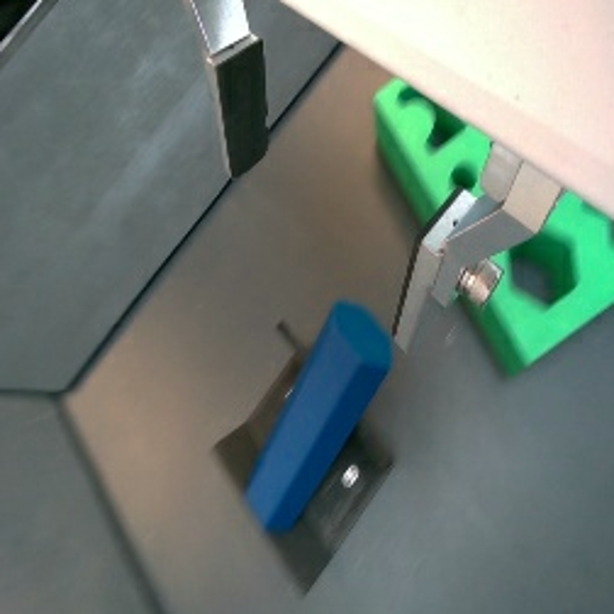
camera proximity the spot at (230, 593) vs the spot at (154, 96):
the spot at (230, 593)
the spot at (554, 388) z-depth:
0.323 m
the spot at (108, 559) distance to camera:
0.353 m
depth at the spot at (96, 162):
0.390 m
